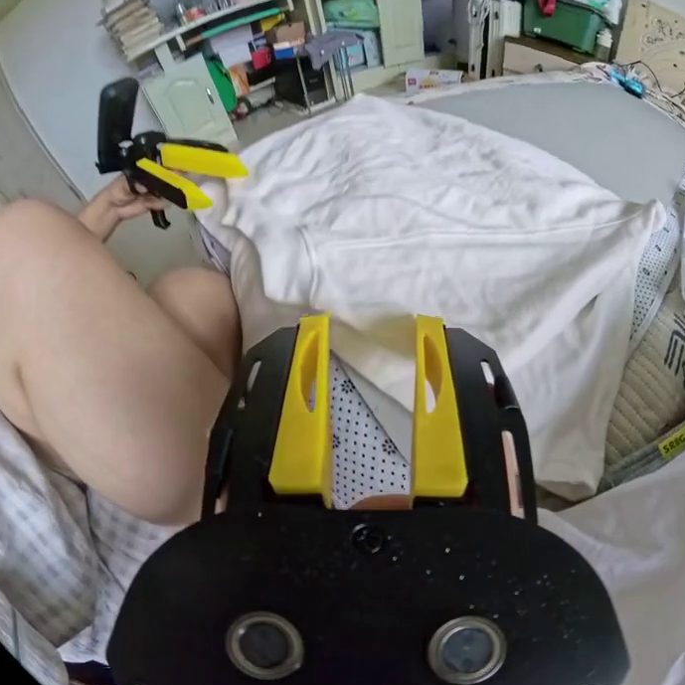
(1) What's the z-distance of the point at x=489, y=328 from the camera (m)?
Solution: 0.205 metres.
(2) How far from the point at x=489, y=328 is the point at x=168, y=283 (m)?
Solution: 0.335 metres.
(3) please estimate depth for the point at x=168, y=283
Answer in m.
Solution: 0.290 metres.
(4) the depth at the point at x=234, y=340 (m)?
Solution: 0.304 metres.
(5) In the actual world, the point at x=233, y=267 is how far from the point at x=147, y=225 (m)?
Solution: 1.791 metres.
